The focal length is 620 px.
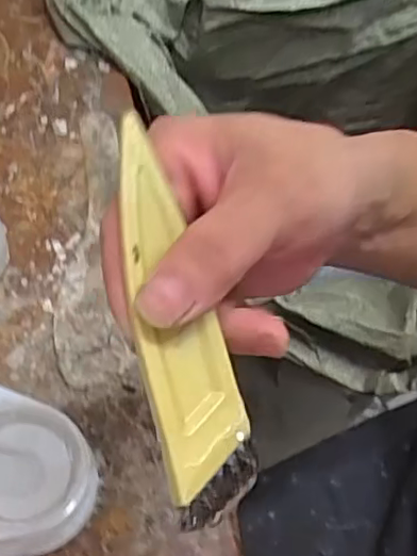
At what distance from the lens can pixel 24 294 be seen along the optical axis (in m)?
0.40

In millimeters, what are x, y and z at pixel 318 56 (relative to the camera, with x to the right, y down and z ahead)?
(95, -196, 667)

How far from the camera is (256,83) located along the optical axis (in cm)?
68.0

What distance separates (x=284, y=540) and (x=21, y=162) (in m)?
0.35

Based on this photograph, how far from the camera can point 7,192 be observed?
17.20 inches

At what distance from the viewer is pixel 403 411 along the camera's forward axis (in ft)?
1.75

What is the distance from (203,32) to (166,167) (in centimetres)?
40.8

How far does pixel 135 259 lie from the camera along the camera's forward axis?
0.684 ft

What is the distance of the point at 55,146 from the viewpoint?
1.527 feet

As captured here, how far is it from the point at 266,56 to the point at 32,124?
26.3cm

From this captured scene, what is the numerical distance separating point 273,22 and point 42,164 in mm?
268

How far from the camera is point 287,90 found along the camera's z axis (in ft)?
2.32

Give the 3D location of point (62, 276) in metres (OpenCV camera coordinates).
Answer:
(-0.098, 0.000, 0.409)

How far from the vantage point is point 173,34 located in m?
0.59

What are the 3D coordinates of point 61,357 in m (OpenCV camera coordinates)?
(-0.092, 0.049, 0.376)

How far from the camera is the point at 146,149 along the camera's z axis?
221 millimetres
